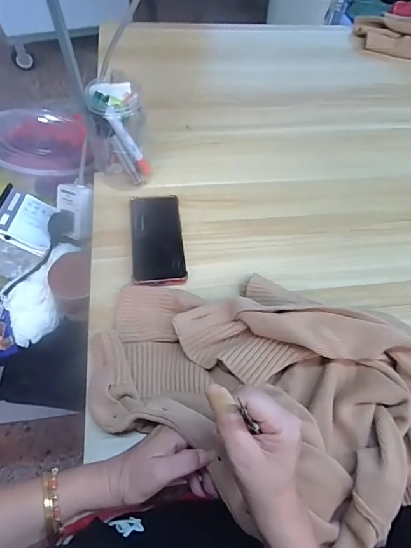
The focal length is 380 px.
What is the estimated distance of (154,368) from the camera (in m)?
0.47

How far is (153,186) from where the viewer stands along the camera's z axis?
631 millimetres

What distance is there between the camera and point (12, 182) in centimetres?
68.1

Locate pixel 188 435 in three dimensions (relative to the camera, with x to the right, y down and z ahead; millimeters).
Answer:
(-18, 163, 378)

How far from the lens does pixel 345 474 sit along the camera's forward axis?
1.319 ft

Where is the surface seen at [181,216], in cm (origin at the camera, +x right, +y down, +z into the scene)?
(-3.9, -9.5, 61.8)

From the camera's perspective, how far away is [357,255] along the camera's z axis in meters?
0.60

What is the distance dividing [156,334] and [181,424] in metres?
0.13

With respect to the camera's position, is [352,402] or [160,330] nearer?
[352,402]

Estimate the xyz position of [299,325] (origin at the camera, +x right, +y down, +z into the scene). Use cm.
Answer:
(11.0, 5.9, 43.6)

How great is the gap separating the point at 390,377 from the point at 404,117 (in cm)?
62.5

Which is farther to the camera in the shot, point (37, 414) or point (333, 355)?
point (37, 414)

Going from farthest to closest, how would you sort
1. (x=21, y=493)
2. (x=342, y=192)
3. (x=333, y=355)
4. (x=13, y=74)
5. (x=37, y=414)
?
(x=13, y=74) > (x=342, y=192) > (x=37, y=414) > (x=333, y=355) > (x=21, y=493)

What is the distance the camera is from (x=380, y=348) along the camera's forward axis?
43.8 centimetres

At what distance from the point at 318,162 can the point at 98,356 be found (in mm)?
511

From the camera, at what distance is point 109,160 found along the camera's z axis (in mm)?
617

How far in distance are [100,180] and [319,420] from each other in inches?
19.34

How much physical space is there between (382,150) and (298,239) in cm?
29.8

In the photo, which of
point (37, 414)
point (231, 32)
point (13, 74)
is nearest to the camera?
point (37, 414)

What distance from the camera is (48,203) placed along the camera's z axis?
71.4cm

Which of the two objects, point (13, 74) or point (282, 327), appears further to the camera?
point (13, 74)

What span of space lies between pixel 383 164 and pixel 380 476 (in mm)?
554

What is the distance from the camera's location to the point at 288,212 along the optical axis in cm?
63.6
